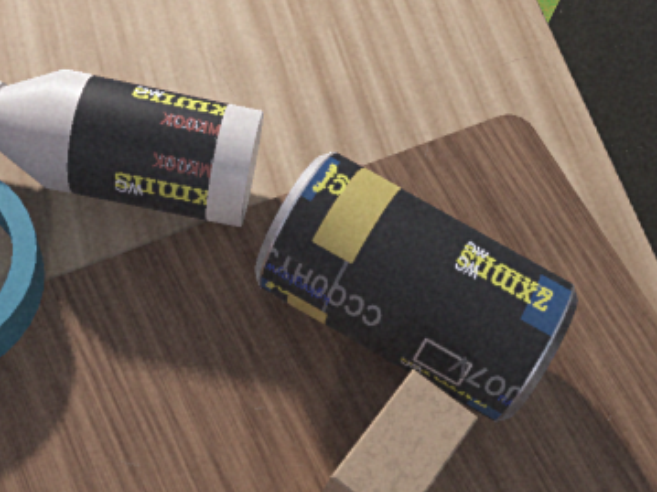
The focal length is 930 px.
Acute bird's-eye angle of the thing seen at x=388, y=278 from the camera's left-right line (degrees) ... 29 degrees
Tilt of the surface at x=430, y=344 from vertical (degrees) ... 30 degrees
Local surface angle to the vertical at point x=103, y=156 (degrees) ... 42 degrees
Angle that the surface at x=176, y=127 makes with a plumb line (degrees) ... 83 degrees
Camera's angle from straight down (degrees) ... 28 degrees
